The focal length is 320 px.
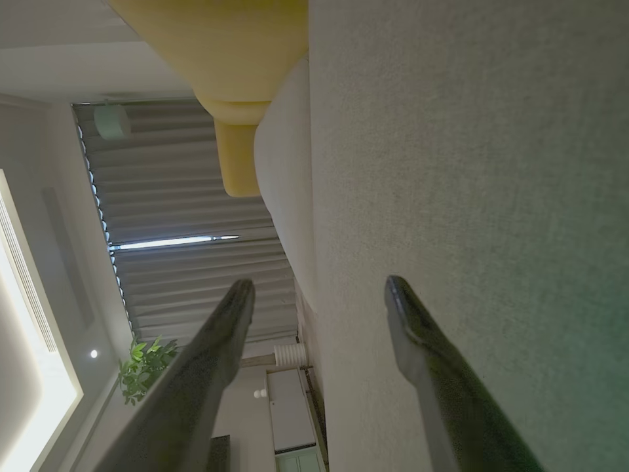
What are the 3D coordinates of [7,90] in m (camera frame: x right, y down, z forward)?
(-2.226, -1.057, 2.331)

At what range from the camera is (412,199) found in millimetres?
161

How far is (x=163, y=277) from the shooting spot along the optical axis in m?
3.75

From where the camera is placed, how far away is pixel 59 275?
3.05 meters

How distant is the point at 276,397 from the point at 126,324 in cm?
216.9

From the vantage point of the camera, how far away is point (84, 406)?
3.06 m

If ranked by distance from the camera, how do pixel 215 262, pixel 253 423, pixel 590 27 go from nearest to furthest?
pixel 590 27, pixel 253 423, pixel 215 262

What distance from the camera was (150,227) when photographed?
3.59 meters

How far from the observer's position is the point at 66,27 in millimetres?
1494

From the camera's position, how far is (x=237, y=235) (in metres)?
3.79

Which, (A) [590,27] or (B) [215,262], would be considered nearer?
(A) [590,27]

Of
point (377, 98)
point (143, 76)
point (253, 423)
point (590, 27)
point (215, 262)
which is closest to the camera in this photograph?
point (590, 27)

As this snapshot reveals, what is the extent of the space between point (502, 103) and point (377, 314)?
14.2cm

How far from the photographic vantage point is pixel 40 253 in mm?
2835

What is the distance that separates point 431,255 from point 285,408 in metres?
2.91

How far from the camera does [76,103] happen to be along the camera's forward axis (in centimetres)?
322.5

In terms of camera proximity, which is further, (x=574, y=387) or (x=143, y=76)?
(x=143, y=76)

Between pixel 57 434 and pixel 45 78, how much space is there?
2829mm

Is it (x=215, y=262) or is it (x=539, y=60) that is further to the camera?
(x=215, y=262)

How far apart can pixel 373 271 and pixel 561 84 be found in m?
0.14

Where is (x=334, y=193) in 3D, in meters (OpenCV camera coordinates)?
(0.017, -0.037, 0.285)

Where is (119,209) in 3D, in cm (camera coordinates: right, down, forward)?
(-210.0, -28.4, 349.5)

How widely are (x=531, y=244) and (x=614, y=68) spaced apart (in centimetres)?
5.1
